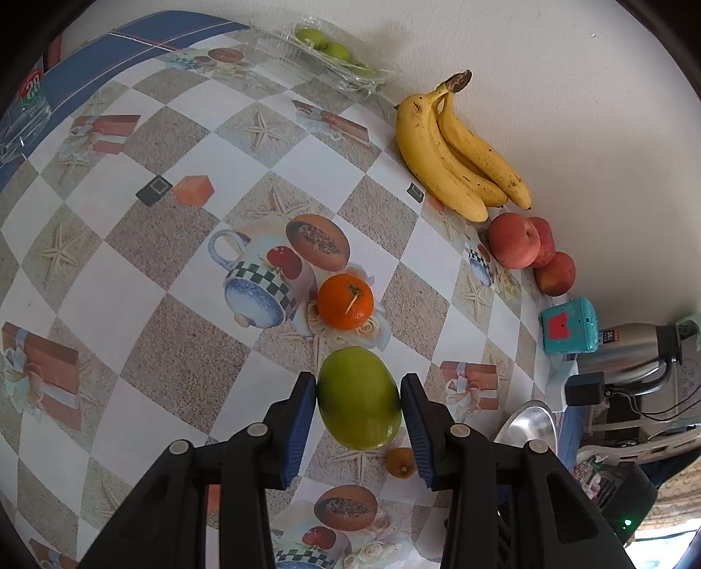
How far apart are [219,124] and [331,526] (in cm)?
33.3

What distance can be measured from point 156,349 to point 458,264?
10.80 inches

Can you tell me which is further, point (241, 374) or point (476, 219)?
point (476, 219)

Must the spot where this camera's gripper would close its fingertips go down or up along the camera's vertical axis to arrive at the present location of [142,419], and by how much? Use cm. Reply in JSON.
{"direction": "down", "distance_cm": 3.1}

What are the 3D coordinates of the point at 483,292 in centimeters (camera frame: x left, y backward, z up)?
(-14.4, -27.9, 1.8)

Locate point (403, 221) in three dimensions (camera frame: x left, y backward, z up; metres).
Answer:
(-0.045, -0.239, 0.081)

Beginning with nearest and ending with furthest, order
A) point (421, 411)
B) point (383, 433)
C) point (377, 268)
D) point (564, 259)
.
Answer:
point (421, 411) → point (383, 433) → point (377, 268) → point (564, 259)

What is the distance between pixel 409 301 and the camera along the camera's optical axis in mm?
224

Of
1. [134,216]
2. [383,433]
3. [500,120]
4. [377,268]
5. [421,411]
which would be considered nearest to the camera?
[421,411]

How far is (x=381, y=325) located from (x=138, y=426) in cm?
18.6

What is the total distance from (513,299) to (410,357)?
202 millimetres

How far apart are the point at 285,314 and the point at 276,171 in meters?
0.12

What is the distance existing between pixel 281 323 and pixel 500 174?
31.3cm

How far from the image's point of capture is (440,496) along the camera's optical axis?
0.20 m

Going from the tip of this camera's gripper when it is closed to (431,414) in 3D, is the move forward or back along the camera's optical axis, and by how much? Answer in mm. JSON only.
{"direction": "back", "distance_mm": 45}

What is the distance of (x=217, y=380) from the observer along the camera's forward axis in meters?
0.14

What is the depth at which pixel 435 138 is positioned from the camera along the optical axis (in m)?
0.26

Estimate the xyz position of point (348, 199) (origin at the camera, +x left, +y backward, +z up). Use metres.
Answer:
(0.006, -0.216, 0.093)

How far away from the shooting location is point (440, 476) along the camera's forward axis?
6.2cm

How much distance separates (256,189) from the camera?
178 mm

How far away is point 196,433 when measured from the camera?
0.414 feet

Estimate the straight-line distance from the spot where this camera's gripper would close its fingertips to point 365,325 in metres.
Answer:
0.07

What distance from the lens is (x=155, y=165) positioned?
0.461ft

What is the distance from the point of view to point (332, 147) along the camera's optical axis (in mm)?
222

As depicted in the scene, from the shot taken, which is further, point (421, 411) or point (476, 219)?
point (476, 219)

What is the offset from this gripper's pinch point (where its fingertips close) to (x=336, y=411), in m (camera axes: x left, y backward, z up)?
(0.008, 0.021, -0.009)

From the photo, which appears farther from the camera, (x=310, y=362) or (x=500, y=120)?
(x=500, y=120)
